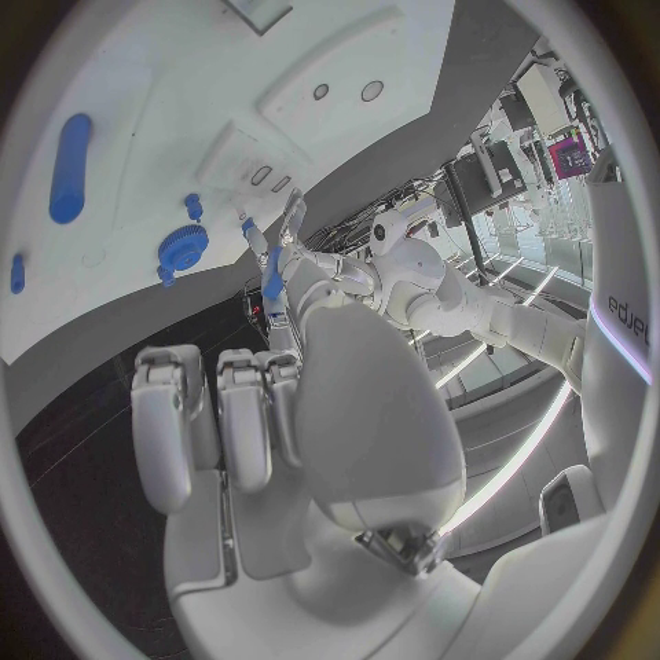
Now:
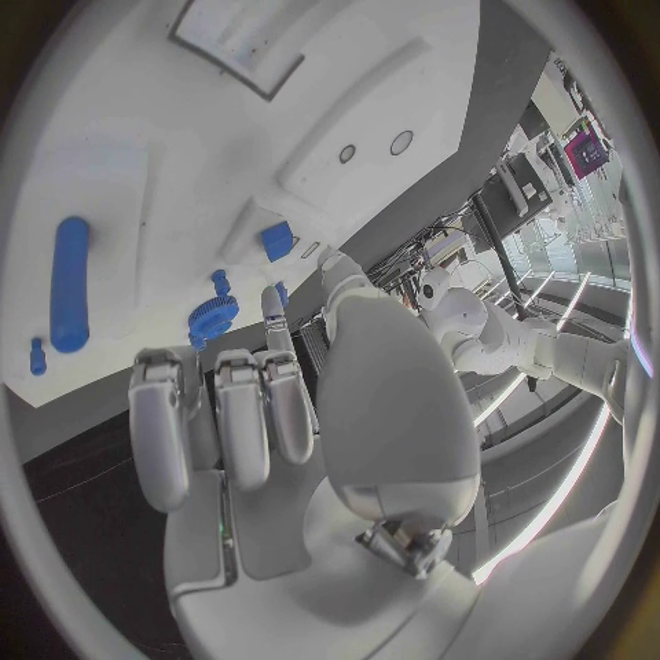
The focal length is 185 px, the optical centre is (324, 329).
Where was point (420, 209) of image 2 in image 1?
[390, 166]
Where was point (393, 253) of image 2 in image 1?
[363, 210]
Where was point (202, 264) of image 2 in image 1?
[178, 185]
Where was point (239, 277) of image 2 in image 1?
[212, 204]
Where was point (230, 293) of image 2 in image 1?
[201, 220]
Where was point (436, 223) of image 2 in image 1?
[407, 185]
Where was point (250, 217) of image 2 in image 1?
[229, 138]
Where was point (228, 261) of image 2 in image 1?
[203, 185]
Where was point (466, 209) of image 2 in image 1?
[439, 177]
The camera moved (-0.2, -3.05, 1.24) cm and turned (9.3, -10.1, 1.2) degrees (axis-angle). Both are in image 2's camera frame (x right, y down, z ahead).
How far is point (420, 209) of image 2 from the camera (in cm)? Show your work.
Match in image 1: (390, 166)
Lens distortion: too large to triangulate
Depth ~ 29.9 cm
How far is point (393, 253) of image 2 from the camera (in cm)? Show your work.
Match in image 1: (363, 210)
Lens distortion: too large to triangulate
Depth ~ 50.5 cm
